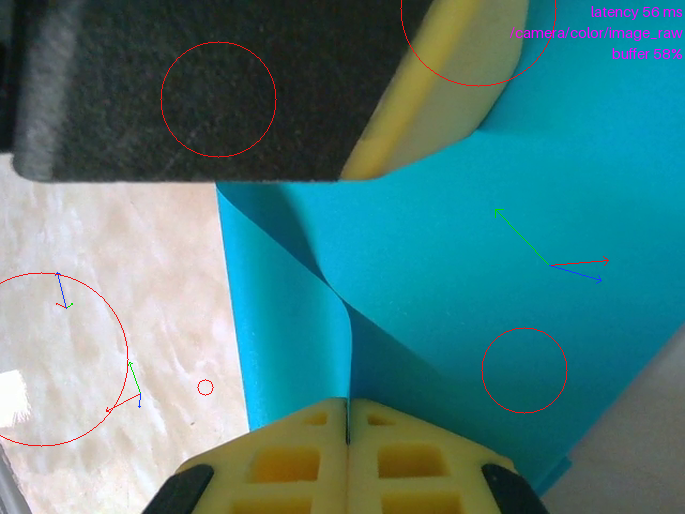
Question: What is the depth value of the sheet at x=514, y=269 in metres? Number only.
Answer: 0.076

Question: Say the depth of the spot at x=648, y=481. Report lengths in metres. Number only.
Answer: 0.066

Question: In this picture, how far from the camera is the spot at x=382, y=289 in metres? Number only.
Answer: 0.090

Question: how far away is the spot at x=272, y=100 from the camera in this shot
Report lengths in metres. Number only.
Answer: 0.044

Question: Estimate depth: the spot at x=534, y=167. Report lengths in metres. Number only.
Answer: 0.074

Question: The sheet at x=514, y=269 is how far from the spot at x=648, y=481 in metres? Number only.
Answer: 0.039

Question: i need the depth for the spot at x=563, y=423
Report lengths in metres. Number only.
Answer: 0.072

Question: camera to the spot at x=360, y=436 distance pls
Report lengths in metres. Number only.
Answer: 0.073

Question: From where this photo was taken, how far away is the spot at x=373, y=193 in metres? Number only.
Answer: 0.092

